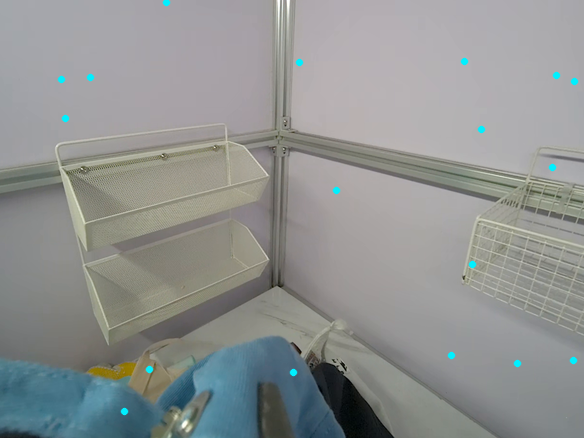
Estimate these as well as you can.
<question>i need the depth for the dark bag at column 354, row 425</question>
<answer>approx. 46.4 centimetres</answer>
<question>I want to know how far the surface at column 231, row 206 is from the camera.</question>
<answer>approx. 58.5 centimetres</answer>
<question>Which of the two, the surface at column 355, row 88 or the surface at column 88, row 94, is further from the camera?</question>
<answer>the surface at column 355, row 88</answer>
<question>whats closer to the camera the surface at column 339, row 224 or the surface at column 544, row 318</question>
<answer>the surface at column 544, row 318</answer>
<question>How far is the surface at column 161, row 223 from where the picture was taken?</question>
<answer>approx. 49.1 centimetres</answer>
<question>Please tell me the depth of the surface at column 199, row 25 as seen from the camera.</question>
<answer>approx. 58.2 centimetres</answer>
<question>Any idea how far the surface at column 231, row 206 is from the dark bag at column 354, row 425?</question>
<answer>approx. 37.4 centimetres</answer>
